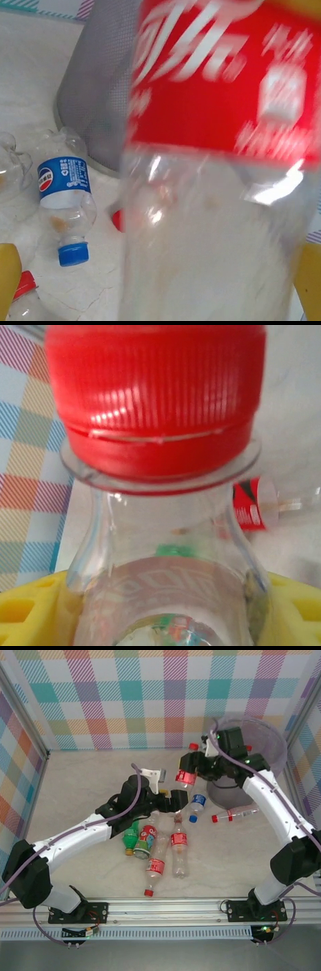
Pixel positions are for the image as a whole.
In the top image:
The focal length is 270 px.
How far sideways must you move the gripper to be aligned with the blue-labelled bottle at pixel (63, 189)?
0.095 metres left

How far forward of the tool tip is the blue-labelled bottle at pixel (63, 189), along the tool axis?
0.175 metres

